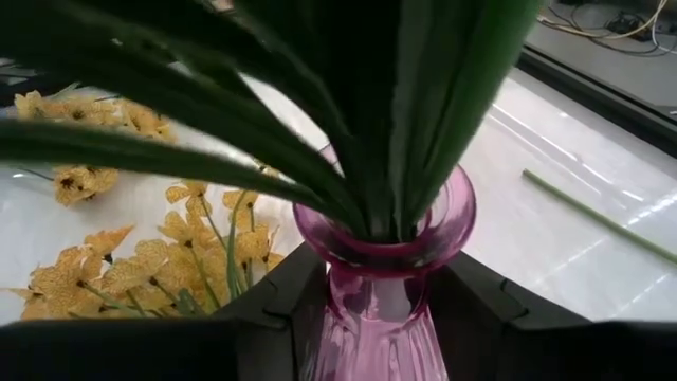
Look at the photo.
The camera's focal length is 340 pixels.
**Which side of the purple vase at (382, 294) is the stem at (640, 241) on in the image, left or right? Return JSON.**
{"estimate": "right"}

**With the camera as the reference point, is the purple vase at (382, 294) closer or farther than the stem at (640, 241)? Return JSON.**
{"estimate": "closer"}

